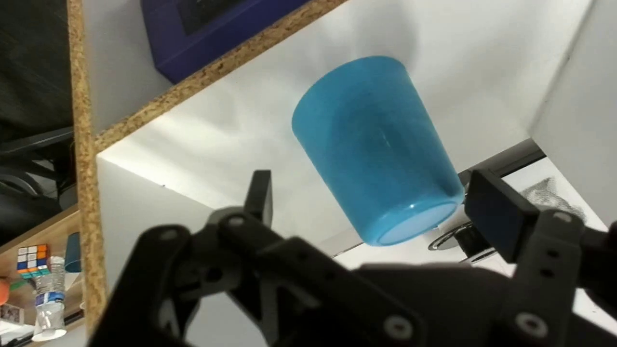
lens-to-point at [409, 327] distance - 67 mm
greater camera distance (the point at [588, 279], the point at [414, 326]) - the point at [588, 279]
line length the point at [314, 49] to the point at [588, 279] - 148 mm
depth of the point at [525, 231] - 119 mm
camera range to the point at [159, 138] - 200 mm
